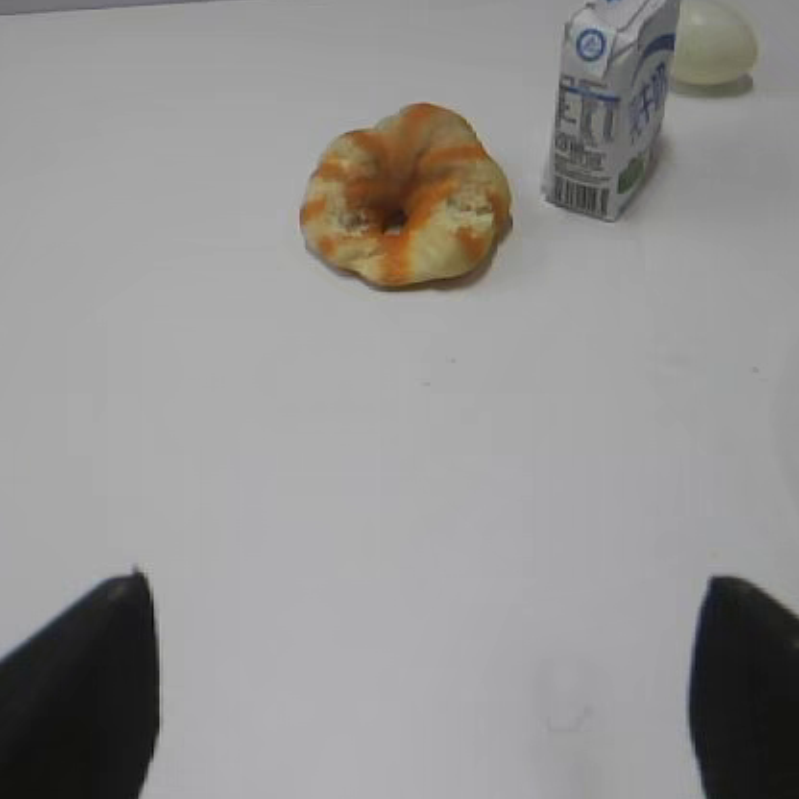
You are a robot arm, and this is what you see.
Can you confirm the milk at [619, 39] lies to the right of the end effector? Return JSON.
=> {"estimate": true}
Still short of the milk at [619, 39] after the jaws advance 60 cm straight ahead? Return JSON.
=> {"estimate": false}
